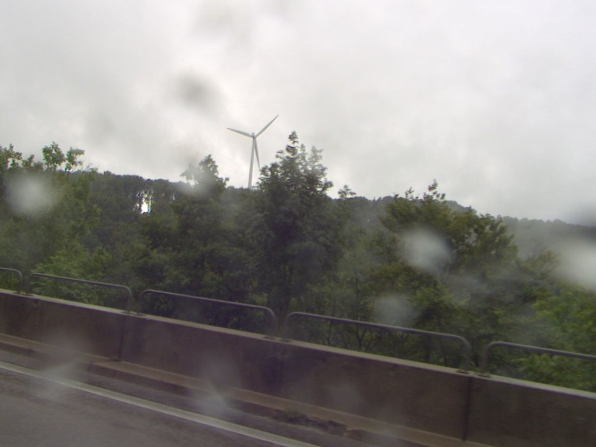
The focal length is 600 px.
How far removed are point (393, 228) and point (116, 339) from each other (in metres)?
10.1

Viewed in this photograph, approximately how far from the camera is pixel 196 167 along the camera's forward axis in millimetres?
16571

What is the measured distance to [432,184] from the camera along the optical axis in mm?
17190

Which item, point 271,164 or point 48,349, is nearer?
point 48,349

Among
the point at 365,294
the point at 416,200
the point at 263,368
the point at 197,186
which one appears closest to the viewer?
the point at 263,368

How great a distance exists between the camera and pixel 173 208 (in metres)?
16.0

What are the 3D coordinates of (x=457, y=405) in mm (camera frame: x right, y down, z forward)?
(1771, 1966, 6868)

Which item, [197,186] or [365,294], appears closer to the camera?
[197,186]

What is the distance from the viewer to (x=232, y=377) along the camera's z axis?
26.2ft

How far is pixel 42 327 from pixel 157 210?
6.96 metres

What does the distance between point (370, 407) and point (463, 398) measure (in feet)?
3.43

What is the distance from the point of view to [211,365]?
26.8ft

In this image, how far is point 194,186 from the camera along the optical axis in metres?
16.6

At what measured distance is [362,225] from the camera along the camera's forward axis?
48.9 ft

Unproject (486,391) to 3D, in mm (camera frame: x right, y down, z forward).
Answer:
(2057, 1790, 6830)

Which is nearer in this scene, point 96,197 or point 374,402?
point 374,402

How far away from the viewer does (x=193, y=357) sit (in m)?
8.31

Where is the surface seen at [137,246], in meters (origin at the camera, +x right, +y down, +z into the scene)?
(-5.06, 0.66, 18.45)

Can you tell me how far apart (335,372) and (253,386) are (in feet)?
3.74

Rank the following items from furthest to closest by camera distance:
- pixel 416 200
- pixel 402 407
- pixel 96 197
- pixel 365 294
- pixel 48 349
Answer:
pixel 96 197, pixel 365 294, pixel 416 200, pixel 48 349, pixel 402 407

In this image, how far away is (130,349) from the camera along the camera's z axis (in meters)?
8.72

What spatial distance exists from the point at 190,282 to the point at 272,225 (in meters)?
3.08

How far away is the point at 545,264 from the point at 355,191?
471 cm
